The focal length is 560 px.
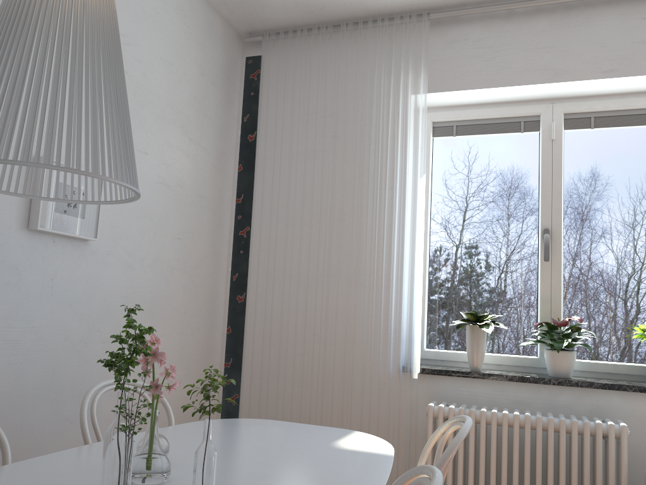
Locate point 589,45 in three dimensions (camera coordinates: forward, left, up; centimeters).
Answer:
(288, -137, 106)

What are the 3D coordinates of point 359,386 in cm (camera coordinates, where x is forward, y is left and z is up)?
(301, -19, -72)

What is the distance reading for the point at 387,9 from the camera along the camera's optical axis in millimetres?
3151

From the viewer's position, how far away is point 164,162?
282 cm

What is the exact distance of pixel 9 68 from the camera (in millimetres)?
799

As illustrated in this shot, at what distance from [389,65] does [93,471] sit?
2580 mm

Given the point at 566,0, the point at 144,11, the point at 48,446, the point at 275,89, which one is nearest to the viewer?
the point at 48,446

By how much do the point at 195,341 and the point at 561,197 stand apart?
7.08ft

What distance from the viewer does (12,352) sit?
1989 mm

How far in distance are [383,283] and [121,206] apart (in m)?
1.38

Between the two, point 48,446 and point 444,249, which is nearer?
point 48,446

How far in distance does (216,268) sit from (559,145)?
206 centimetres

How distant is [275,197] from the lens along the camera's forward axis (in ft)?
10.8

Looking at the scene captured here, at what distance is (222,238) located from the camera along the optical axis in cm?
337

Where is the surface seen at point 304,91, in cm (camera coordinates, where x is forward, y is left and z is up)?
(331, 11, 95)

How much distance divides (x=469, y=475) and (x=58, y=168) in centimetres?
242

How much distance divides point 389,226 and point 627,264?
125 centimetres

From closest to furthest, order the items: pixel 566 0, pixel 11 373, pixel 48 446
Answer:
pixel 11 373 < pixel 48 446 < pixel 566 0

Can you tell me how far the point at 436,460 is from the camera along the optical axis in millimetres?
1701

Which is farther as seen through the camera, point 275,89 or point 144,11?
point 275,89

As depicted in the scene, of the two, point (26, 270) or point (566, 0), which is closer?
point (26, 270)

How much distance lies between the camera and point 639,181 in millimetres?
2957

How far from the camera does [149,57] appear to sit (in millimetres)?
2692
